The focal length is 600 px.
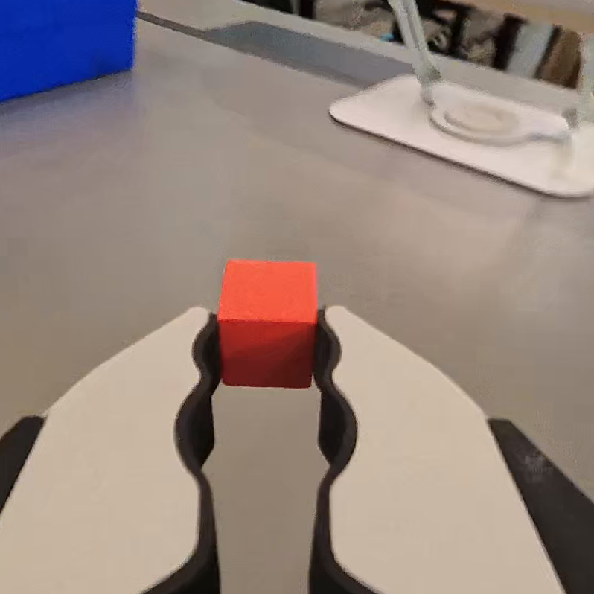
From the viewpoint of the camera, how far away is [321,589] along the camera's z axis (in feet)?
0.226

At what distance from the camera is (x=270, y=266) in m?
0.137

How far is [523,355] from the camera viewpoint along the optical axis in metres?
0.298

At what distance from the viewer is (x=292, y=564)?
0.193 metres
